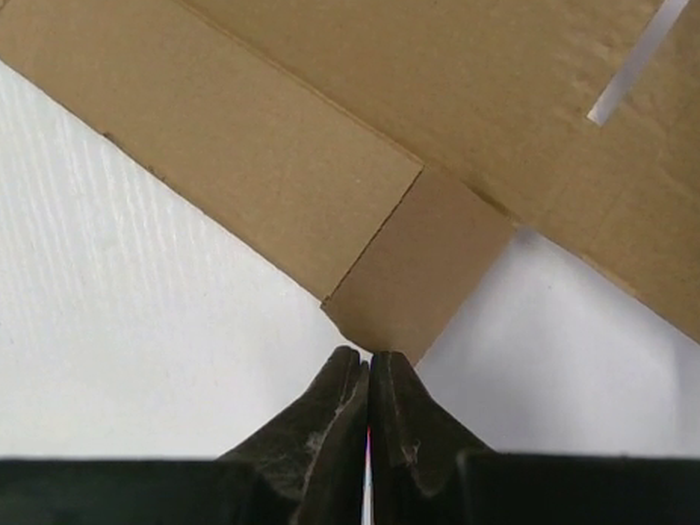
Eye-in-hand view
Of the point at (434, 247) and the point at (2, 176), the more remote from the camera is the point at (2, 176).
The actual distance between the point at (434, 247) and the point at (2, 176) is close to 6.1 in.
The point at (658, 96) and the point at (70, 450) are 8.6 in apart.
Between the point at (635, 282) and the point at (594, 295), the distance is 0.9 in.
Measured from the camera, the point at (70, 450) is 8.6 in away.
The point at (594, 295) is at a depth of 6.6 in.
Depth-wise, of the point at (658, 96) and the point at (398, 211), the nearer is the point at (658, 96).
